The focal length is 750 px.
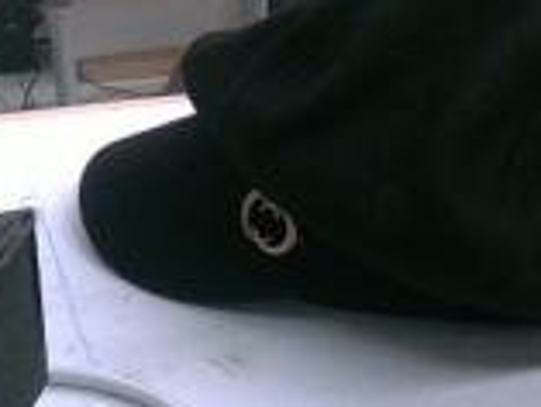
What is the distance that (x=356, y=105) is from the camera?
0.796 ft

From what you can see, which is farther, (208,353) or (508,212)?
(208,353)

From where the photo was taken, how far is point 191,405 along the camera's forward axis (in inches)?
8.88

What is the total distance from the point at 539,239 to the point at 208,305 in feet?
0.382

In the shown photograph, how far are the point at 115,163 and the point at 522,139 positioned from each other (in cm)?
15.7

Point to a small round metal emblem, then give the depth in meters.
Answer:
[270, 222], 0.262 meters

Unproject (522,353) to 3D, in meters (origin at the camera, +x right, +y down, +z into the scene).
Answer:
(0.084, 0.050, 0.253)

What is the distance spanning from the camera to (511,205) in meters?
0.229

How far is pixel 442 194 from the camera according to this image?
8.86 inches

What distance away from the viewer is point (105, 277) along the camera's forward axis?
29.1 centimetres

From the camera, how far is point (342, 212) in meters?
0.237

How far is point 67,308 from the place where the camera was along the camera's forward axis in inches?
10.67

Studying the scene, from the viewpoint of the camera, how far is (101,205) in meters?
0.306

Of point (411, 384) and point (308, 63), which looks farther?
point (308, 63)

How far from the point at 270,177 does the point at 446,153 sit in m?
0.057

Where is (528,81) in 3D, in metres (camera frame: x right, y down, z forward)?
(0.080, -0.038, 0.237)

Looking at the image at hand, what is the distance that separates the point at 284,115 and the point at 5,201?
16.8 cm
